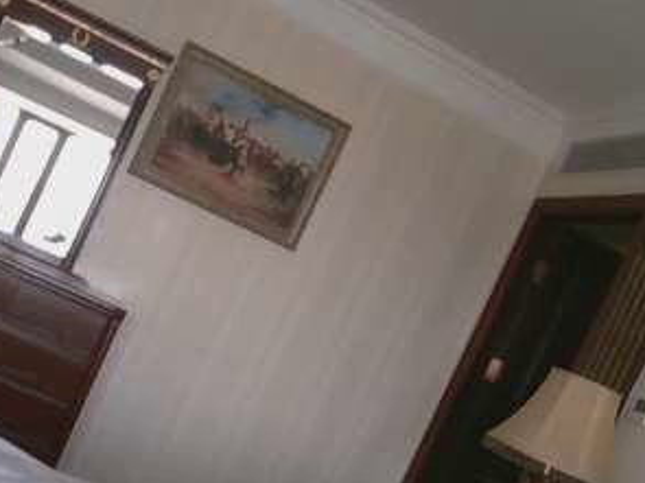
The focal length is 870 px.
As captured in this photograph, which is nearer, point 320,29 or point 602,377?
point 602,377

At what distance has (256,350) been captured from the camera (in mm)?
3609

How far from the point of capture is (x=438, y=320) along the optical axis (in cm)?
385.1

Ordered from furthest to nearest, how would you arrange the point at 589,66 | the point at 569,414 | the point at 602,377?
1. the point at 589,66
2. the point at 602,377
3. the point at 569,414

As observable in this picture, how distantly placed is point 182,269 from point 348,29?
1.209 meters

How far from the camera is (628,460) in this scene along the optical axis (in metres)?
2.686

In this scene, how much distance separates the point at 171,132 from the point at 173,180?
0.191 meters

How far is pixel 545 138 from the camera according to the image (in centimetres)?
397.0

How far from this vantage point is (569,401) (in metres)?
2.601

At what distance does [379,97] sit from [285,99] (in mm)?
410

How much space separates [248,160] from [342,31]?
2.181 ft

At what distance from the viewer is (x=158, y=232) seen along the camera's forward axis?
3468 mm

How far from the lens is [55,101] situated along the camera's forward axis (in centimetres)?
329.6

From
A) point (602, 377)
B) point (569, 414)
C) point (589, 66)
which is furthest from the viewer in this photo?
point (589, 66)

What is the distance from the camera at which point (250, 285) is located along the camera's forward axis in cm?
359.1

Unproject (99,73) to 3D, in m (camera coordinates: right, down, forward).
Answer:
(-0.870, -0.651, 3.343)

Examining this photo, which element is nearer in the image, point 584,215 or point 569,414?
point 569,414

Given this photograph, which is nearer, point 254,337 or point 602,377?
point 602,377

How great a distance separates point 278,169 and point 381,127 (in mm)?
481

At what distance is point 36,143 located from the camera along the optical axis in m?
3.281

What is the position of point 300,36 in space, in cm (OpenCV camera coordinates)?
(-10.0, -83.3, 362.4)

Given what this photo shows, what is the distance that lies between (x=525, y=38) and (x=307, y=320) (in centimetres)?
139.4

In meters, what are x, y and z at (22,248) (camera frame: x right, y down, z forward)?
(-1.172, 0.024, 3.279)
